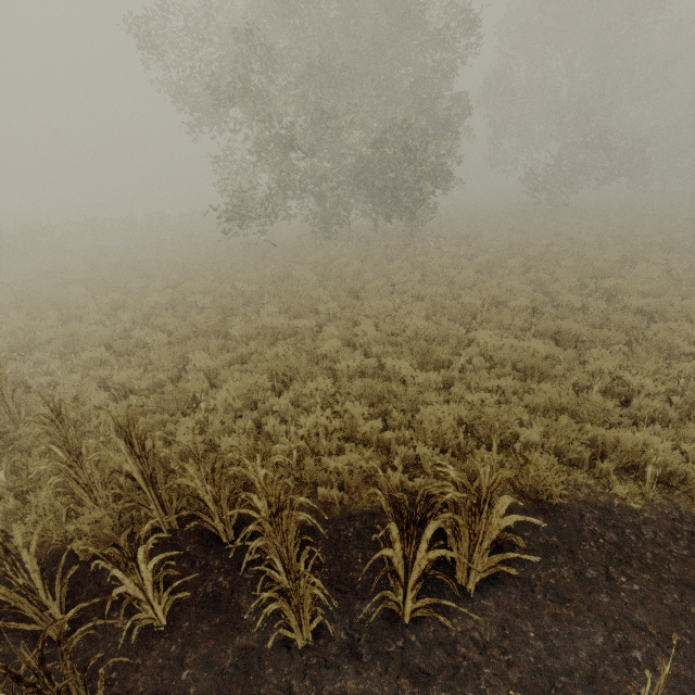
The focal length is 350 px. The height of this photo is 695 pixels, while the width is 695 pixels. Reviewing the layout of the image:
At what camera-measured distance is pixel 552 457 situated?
4574mm

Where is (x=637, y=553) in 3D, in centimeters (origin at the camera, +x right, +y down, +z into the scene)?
(326, 231, 390)

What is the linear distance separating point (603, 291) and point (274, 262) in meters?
13.0

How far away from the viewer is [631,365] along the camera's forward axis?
20.3ft

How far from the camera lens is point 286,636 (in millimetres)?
3357

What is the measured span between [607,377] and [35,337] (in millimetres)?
13839

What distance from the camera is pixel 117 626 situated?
3496 millimetres

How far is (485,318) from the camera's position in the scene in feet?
30.6

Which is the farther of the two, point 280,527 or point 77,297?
point 77,297

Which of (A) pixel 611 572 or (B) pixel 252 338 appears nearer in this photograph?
(A) pixel 611 572

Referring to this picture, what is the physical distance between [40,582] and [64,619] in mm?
1392

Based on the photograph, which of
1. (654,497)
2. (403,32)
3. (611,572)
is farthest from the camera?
(403,32)

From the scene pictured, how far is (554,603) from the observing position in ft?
11.5

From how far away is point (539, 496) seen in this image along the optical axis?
458 centimetres

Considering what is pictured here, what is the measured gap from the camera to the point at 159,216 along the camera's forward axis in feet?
96.4

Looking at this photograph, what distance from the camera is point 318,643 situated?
330cm

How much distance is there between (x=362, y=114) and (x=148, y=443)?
1507cm

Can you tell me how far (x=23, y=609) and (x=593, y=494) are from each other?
6336 millimetres

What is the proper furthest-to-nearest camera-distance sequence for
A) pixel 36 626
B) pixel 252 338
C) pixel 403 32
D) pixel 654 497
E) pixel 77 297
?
pixel 403 32 > pixel 77 297 > pixel 252 338 > pixel 654 497 > pixel 36 626

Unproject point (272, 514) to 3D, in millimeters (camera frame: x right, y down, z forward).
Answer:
(-707, 1562, 3256)

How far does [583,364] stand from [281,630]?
756 centimetres
